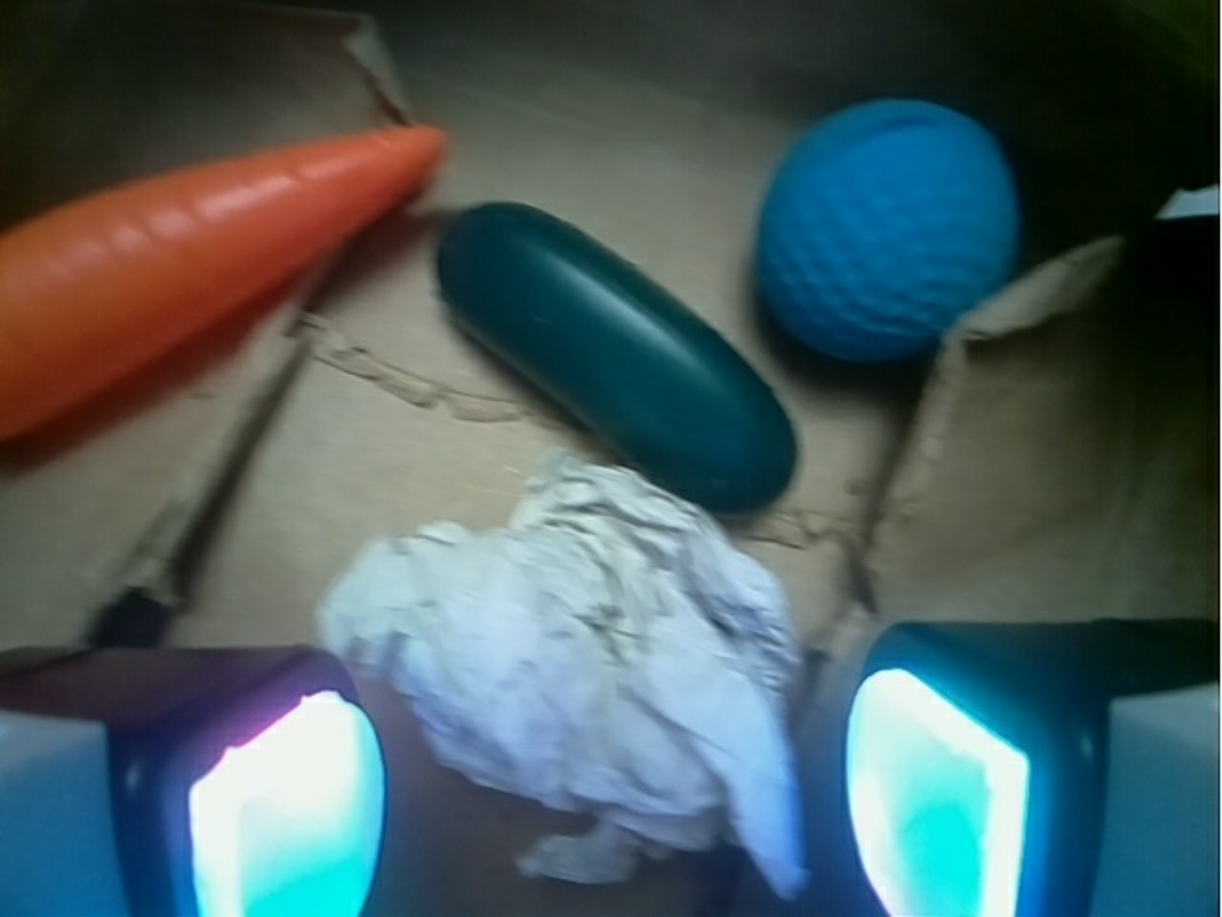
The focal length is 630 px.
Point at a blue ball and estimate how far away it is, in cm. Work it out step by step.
Position in the image: (888, 230)
Endpoints: (775, 316), (991, 137)
Apparent size = √((991 − 775)² + (316 − 137)²) = 281 px
Real size ≈ 3.9 cm
Depth = focal length × real size / apparent size = 630 × 3.9 / 281 = 8.7 cm
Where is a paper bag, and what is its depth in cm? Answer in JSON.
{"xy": [382, 459], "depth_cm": 10.8}
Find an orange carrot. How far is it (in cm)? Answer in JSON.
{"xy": [184, 258], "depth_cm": 9.2}
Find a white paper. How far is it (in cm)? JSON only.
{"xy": [583, 660], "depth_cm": 7.3}
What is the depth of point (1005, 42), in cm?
10.1
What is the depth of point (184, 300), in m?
0.095
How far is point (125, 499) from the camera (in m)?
0.101
